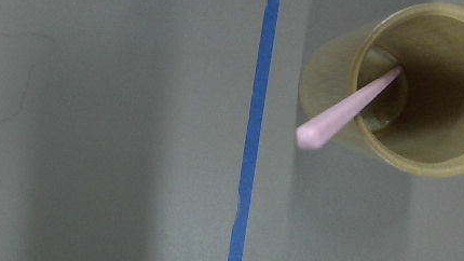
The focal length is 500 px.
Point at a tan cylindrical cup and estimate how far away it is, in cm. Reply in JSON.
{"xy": [448, 114], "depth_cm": 28.4}
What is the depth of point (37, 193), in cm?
36.3
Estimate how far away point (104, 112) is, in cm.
36.4
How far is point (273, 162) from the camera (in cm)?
36.1
